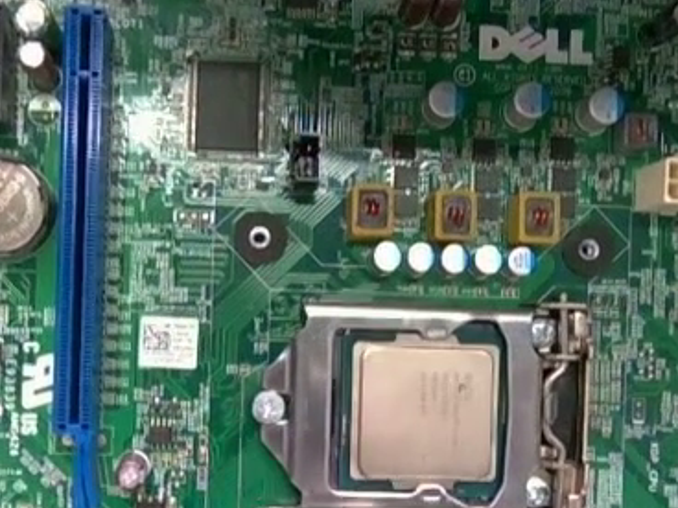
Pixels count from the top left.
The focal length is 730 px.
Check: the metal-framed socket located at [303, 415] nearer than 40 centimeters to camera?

yes

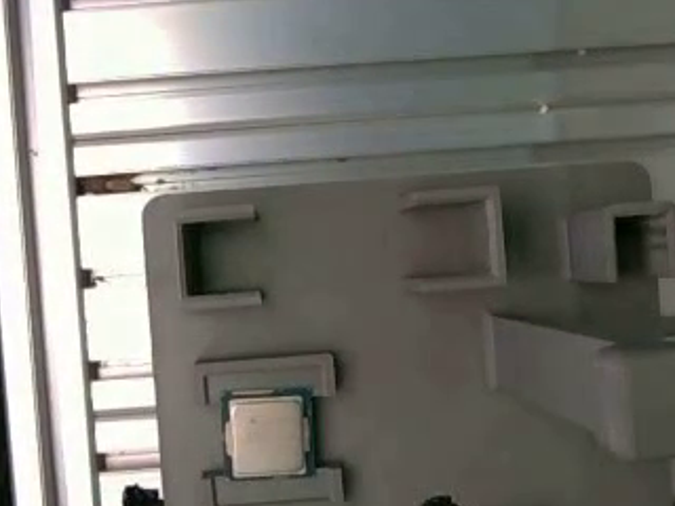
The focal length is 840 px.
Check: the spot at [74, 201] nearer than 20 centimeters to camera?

no

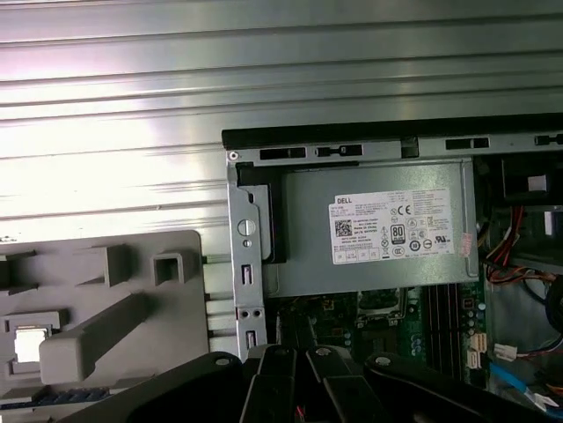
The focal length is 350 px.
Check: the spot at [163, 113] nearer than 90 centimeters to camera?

yes

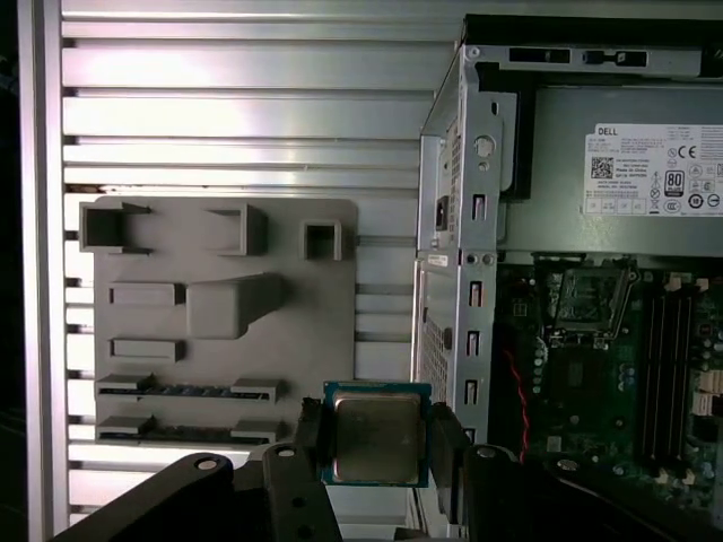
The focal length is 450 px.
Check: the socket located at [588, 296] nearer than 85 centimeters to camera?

yes

